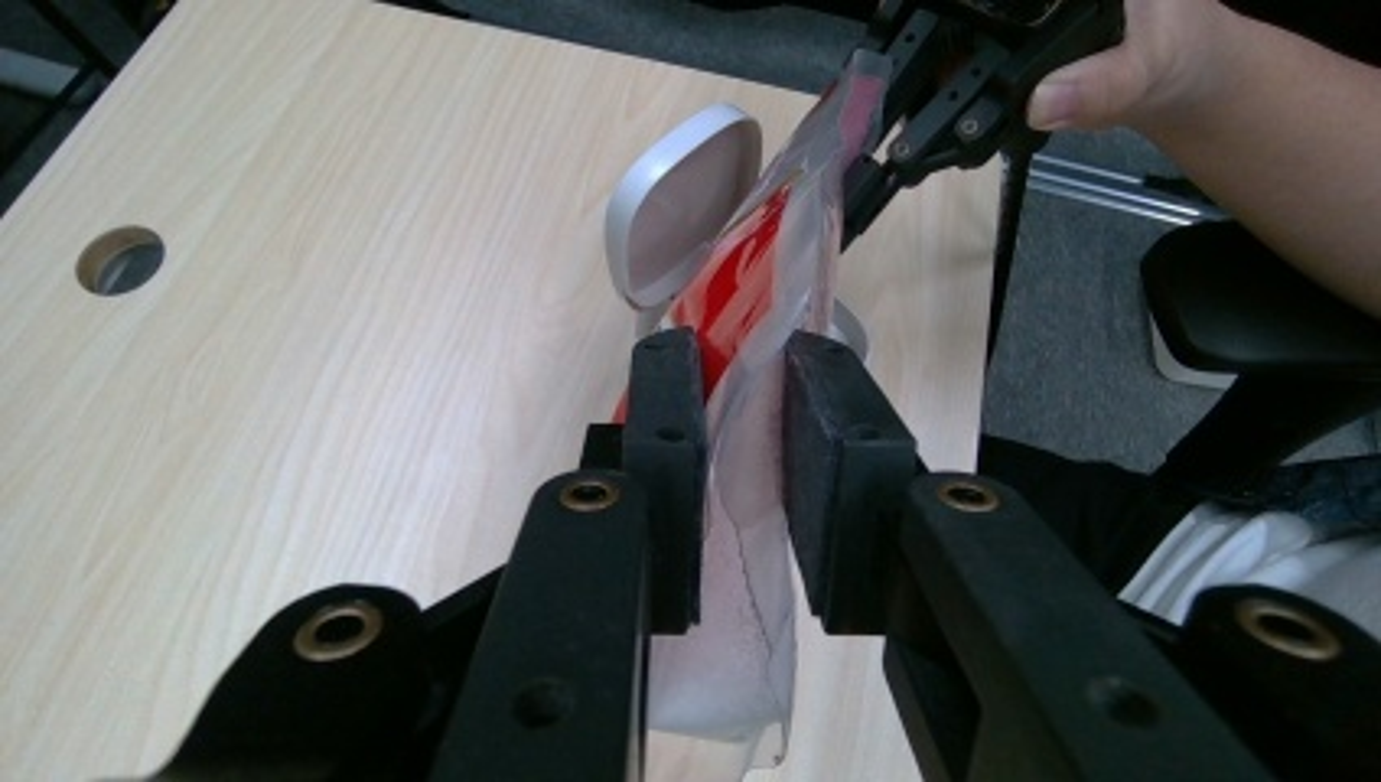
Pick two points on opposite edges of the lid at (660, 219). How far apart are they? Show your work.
Real size ≈ 7.5 cm
Edge pixels: (614, 286), (737, 110)
Apparent size = sqrt((737 - 614)^2 + (286 - 110)^2) = 215 px
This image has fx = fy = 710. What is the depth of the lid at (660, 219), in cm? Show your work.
Depth = focal length * real size / apparent size = 710 * 7.5 / 215 = 24.8 cm
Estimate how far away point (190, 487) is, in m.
0.36
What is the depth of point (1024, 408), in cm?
106.5
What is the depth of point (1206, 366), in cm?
36.5
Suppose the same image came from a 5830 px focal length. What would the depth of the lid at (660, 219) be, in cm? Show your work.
Depth = focal length * real size / apparent size = 5830 * 7.5 / 215 = 203.4 cm
